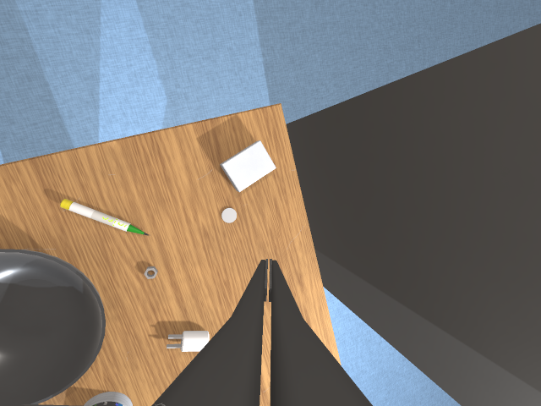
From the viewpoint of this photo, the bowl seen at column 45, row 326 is 30.3 centimeters away.
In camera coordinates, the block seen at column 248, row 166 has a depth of 33.2 centimeters.
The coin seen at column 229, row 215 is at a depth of 35.2 centimeters.
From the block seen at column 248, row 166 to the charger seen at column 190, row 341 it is 22.8 centimeters.
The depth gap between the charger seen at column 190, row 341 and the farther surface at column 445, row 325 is 27.2 centimeters.
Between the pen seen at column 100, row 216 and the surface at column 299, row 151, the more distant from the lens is the surface at column 299, row 151.
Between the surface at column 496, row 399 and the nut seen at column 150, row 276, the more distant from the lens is the surface at column 496, row 399.
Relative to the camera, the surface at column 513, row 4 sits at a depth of 160.0 centimeters.
